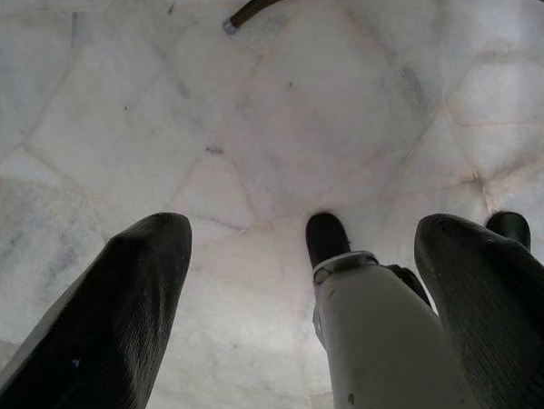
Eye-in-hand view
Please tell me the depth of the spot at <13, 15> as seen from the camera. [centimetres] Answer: 74.3 centimetres
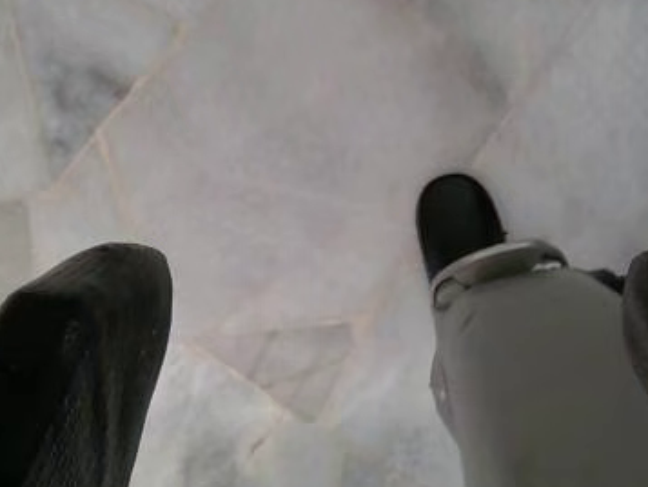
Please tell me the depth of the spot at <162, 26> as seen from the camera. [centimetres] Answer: 67.8 centimetres
